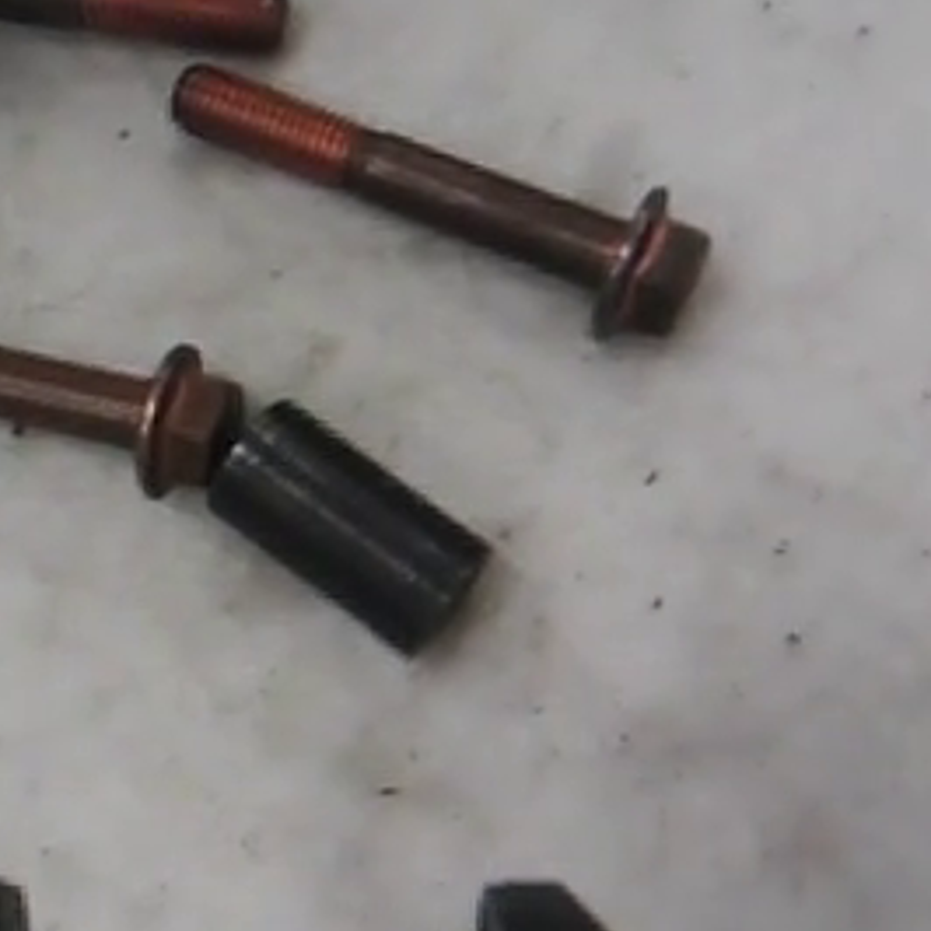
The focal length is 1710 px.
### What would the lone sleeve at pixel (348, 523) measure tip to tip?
3.6 centimeters

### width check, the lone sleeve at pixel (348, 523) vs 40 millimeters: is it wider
No

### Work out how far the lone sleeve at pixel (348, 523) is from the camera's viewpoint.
21.6 centimeters

